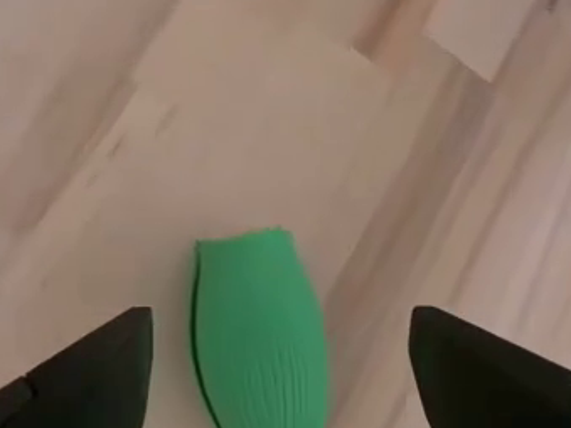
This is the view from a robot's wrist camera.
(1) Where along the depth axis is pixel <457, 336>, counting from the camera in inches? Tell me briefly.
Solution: Estimated at 3.6 inches.
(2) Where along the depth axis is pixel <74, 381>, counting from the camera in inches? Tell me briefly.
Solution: Estimated at 2.7 inches.
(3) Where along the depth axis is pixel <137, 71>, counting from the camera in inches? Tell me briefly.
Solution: Estimated at 8.1 inches.
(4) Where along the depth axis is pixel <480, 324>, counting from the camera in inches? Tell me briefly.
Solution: Estimated at 9.7 inches.
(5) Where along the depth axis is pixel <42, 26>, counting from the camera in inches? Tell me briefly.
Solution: Estimated at 7.7 inches.
